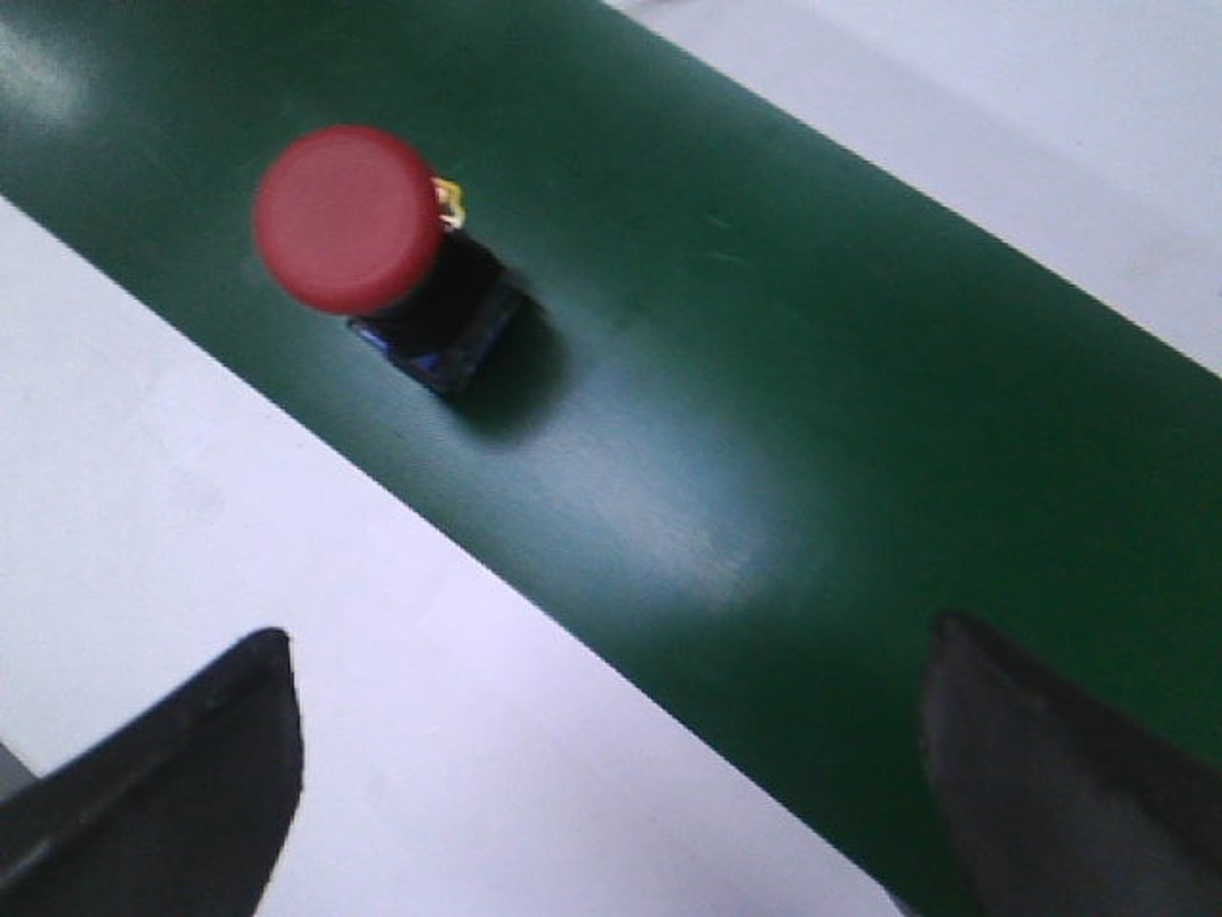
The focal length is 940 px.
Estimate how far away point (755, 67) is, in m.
0.335
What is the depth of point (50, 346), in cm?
34.1
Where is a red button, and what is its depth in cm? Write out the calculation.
Pixel: (337, 228)
Endpoints: (328, 129), (365, 313)
Apparent span = sqrt((365 - 328)**2 + (313 - 129)**2) = 188 px
True span ~ 2.8 cm
Distance from the camera = focal length * true span / apparent span = 940 * 2.8 / 188 = 14.0 cm
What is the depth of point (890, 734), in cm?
22.4
